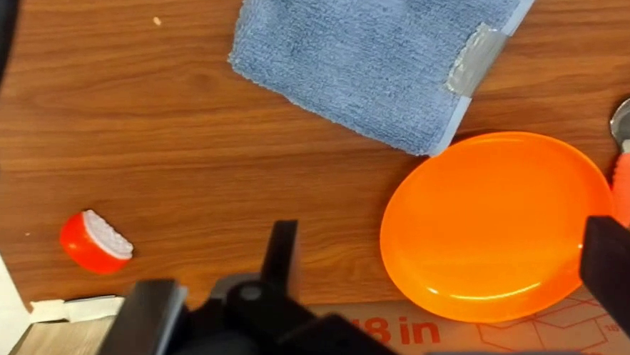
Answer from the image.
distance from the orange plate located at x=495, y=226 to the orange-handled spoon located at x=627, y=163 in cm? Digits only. 11.2
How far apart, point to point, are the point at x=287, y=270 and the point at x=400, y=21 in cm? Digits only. 25.7
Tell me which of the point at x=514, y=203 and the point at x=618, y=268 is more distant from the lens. point at x=514, y=203
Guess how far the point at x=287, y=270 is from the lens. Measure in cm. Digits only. 12.8
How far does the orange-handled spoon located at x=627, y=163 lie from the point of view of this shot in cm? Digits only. 38.9
